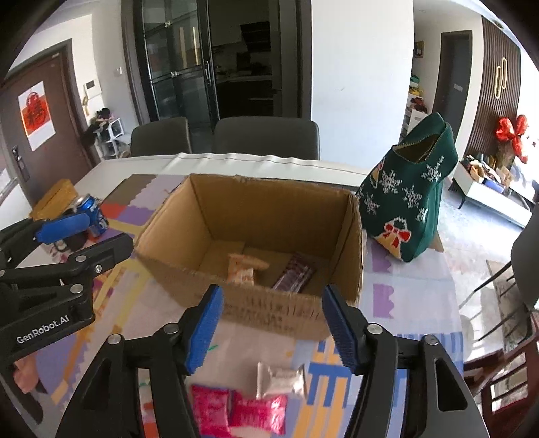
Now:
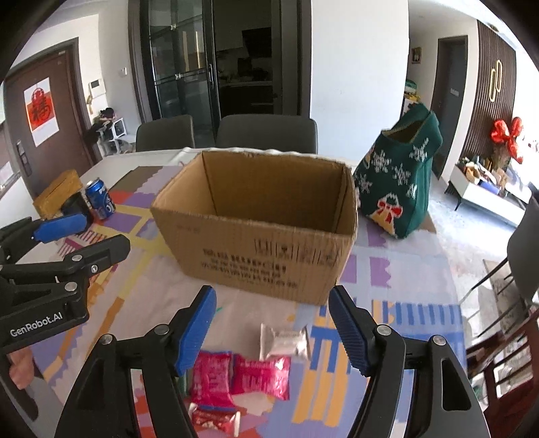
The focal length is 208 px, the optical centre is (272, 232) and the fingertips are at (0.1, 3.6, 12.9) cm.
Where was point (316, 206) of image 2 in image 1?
[318, 233]
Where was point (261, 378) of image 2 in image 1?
[258, 416]
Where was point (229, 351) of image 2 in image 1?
[227, 387]
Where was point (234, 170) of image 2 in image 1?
[227, 194]
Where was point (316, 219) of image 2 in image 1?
[317, 246]
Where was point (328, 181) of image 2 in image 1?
[330, 211]
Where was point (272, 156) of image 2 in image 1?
[268, 181]
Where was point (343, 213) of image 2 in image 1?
[348, 249]
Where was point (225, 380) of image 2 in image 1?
[224, 414]
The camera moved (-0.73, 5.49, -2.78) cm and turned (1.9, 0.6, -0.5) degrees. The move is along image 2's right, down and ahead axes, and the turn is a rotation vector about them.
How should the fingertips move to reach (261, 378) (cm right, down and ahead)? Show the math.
Same point in image 1: (258, 416)
Lens distortion: too large to triangulate
Depth ≈ 18.9 cm
Right of the camera ≈ -1.2 cm
Down from the camera ≈ 16.2 cm
Offset = (right, down, depth) − fingertips = (-1.2, 16.2, 18.9) − (0.1, 3.6, 12.9) = (-1.3, 12.6, 6.0) cm
Would closing now pinch that exact spot? no
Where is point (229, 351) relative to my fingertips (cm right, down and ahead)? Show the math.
Same point in image 1: (227, 387)
Lens distortion: too large to triangulate
Depth ≈ 22.7 cm
Right of the camera ≈ -5.4 cm
Down from the camera ≈ 15.0 cm
Offset = (right, down, depth) − fingertips = (-5.4, 15.0, 22.7) − (0.1, 3.6, 12.9) = (-5.5, 11.4, 9.8) cm
Would closing now pinch that exact spot? no
